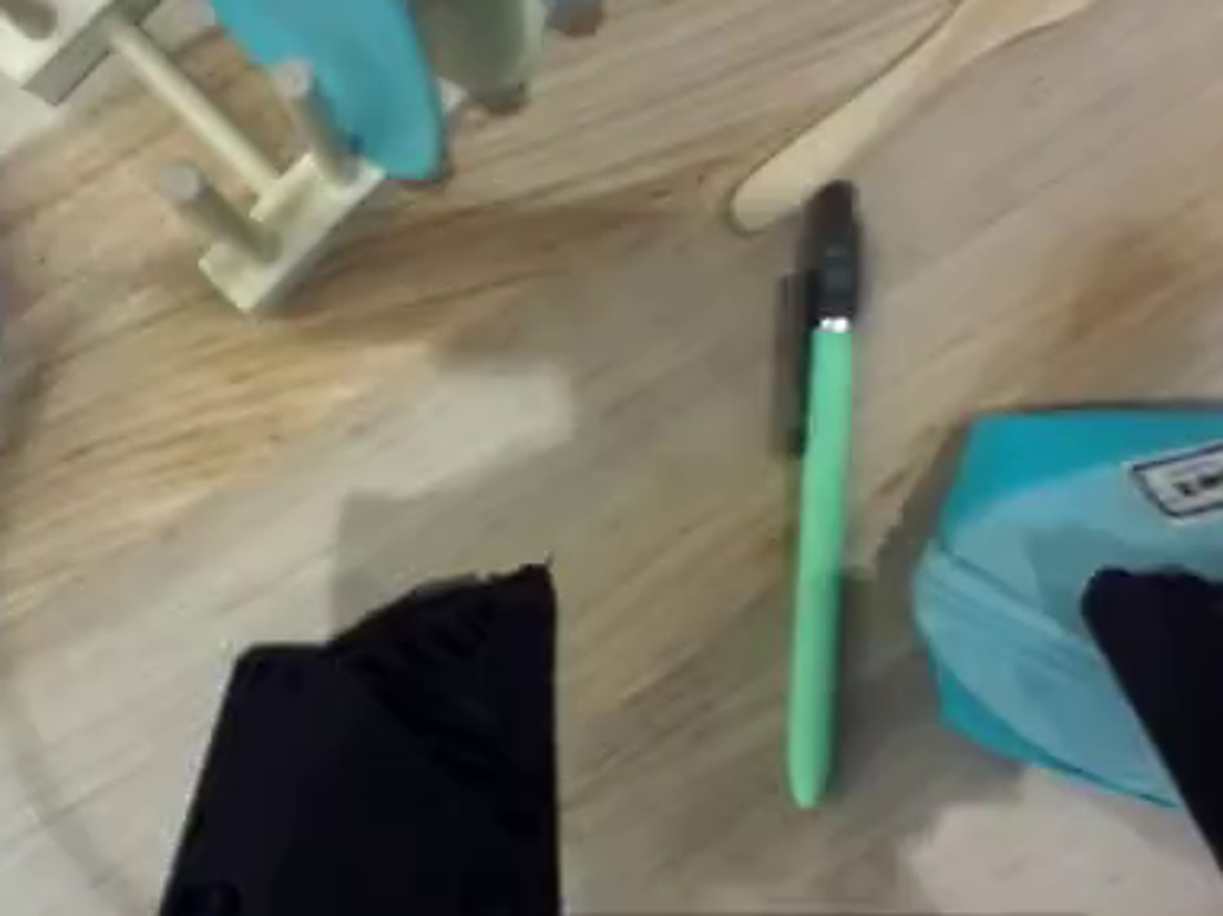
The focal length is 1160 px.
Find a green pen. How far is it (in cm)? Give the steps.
Pixel: (830, 248)
Edges: (821, 799), (830, 187)
Apparent size = √((830 − 821)² + (799 − 187)²) = 612 px
True size ≈ 14.3 cm
Distance = focal length × true size / apparent size = 1160 × 14.3 / 612 = 27.1 cm
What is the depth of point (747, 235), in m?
0.276
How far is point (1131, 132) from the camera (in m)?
0.277
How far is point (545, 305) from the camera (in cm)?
27.5
